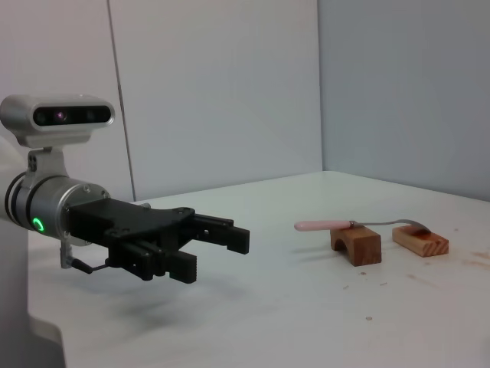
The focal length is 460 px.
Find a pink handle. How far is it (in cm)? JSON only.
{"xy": [305, 225], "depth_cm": 47.9}
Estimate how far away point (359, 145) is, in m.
0.905
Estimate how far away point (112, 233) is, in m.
0.338
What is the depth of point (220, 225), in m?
0.390
